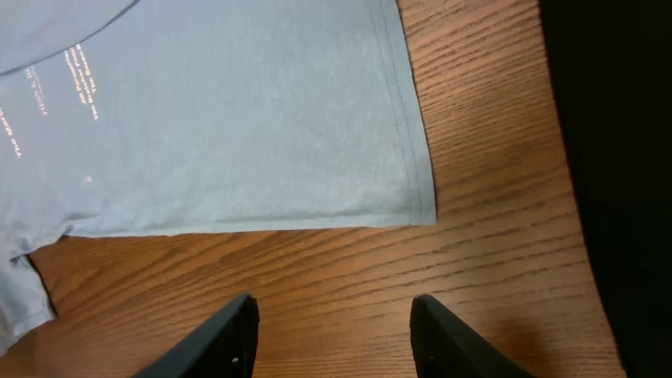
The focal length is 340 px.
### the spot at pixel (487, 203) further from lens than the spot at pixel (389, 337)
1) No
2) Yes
1)

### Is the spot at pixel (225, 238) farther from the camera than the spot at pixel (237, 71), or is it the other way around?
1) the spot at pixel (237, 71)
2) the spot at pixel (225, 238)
2)

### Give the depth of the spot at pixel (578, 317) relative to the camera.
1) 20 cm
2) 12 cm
1)

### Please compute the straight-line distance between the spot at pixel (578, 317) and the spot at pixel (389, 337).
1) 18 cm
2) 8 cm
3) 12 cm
3)

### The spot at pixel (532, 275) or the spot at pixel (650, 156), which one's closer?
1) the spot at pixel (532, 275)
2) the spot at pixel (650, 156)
2)

